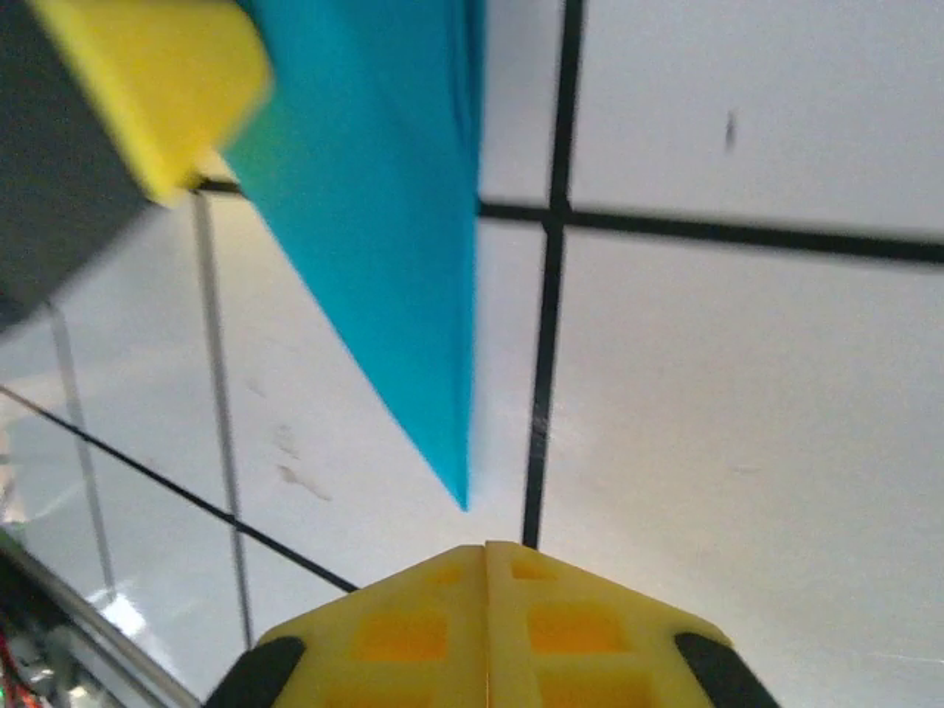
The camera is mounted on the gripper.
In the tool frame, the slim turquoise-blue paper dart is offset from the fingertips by 1.0 inches left, 2.2 inches up and 2.0 inches forward.
